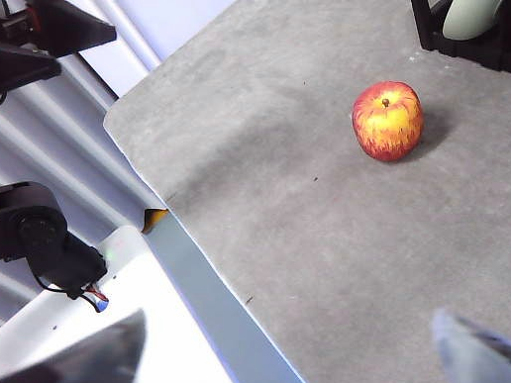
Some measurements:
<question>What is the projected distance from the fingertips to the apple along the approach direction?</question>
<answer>32.4 cm.</answer>
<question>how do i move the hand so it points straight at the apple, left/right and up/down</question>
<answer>Right 9.0 cm / up 2.2 cm.</answer>
